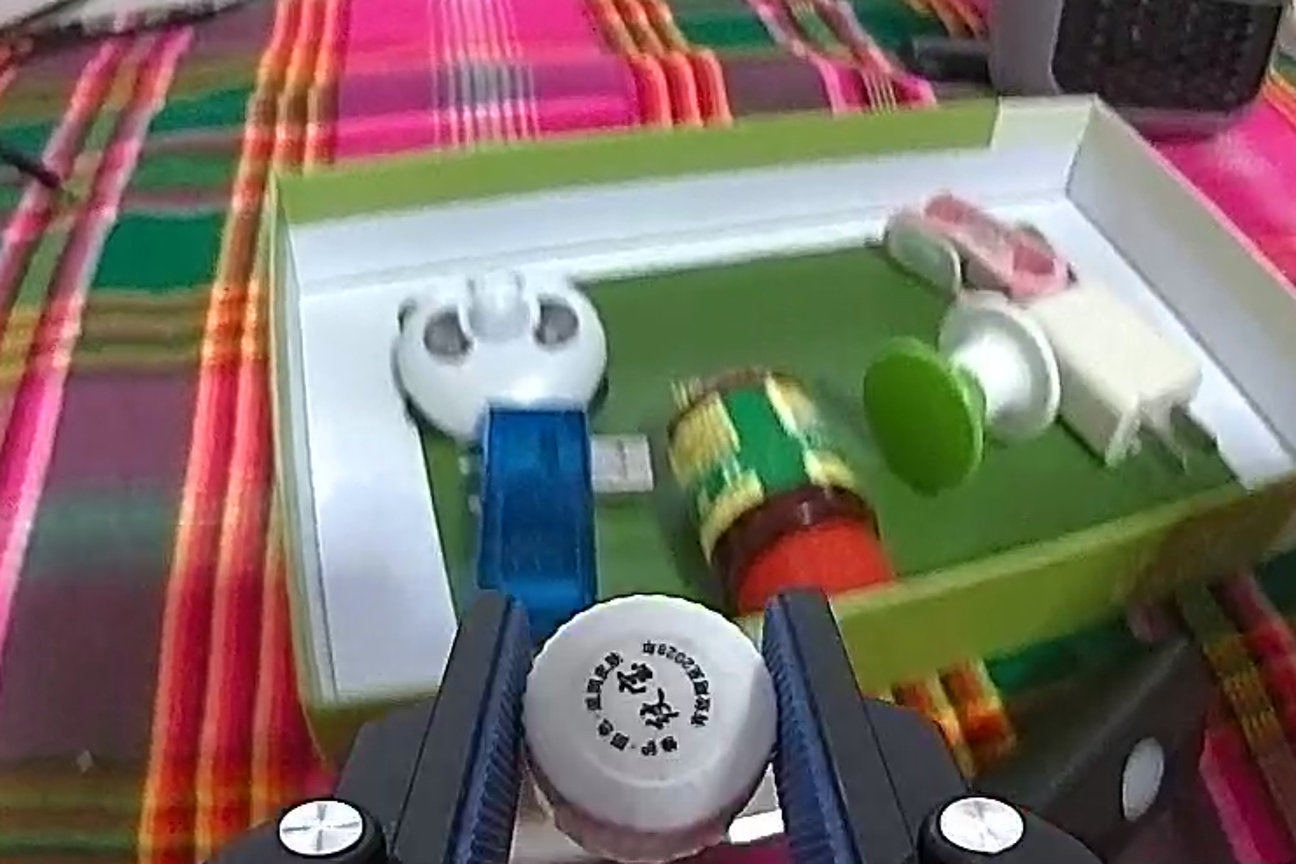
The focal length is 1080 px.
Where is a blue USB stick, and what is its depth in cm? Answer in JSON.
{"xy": [539, 520], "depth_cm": 19.9}
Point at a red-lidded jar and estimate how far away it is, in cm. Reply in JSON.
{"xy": [780, 492], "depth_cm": 18.6}
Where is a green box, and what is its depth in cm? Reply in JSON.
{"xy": [1041, 586], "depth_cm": 18.0}
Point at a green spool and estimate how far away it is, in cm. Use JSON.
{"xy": [945, 401], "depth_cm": 21.2}
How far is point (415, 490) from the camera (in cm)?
22.1
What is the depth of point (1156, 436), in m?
0.23
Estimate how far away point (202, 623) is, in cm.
19.4
